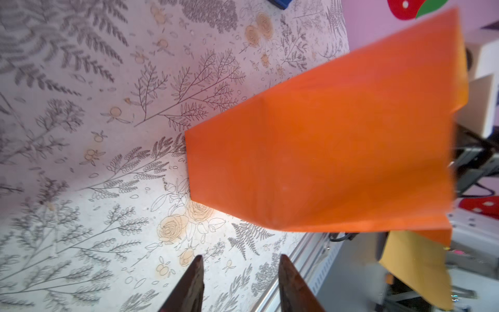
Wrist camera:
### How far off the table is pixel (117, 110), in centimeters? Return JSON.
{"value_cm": 0.0}

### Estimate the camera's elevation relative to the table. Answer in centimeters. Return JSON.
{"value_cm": 20.2}

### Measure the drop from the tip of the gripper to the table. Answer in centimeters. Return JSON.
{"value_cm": 12.7}

